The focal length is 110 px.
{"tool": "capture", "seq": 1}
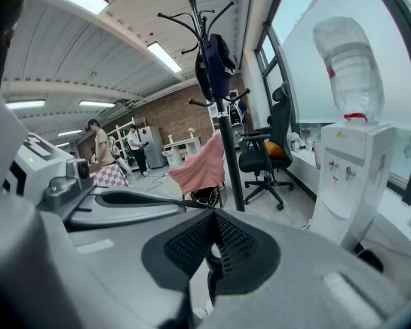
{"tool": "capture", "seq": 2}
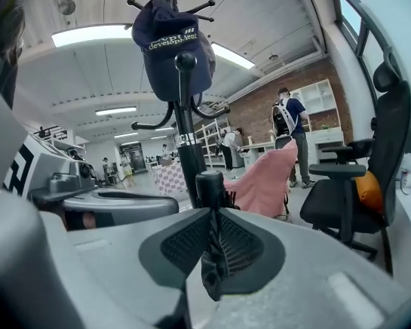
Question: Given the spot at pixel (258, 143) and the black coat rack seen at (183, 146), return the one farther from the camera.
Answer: The spot at pixel (258, 143)

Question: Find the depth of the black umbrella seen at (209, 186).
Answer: 14 centimeters

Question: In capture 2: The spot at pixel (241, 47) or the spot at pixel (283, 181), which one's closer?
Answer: The spot at pixel (283, 181)

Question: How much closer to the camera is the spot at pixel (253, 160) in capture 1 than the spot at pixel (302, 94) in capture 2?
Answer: 67 centimeters

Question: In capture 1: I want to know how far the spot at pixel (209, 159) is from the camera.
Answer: 115 centimeters

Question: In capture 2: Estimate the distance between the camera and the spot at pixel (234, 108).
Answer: 369 centimeters

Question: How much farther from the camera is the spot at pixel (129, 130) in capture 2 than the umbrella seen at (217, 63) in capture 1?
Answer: 390 centimeters

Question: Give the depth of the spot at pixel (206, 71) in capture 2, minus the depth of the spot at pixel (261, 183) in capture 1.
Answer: -115 centimeters

